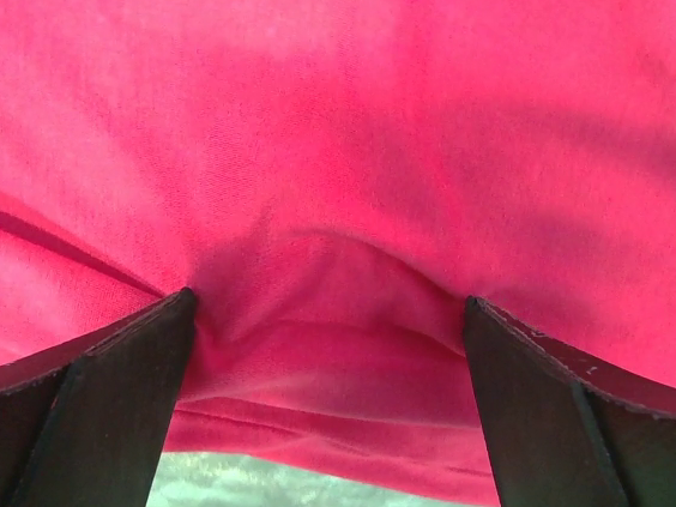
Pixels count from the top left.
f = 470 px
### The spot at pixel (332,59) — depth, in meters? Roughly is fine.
About 0.12 meters from the camera.

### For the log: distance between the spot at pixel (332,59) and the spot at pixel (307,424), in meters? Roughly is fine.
Straight line: 0.12 meters.

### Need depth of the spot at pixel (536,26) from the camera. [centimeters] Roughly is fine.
12 centimeters.

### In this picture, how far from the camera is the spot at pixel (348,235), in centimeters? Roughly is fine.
14 centimeters.

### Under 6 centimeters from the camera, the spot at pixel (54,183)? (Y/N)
N

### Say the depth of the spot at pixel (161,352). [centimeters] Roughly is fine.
The spot at pixel (161,352) sits about 12 centimeters away.

